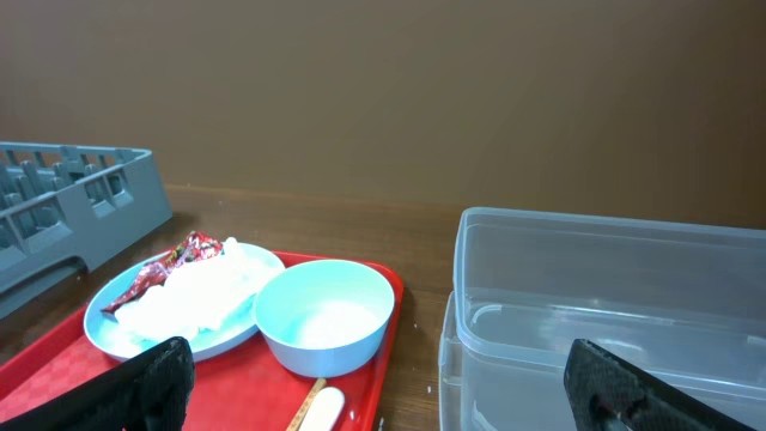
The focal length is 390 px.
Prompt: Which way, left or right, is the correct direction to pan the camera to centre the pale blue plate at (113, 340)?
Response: left

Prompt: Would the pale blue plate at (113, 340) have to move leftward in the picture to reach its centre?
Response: no

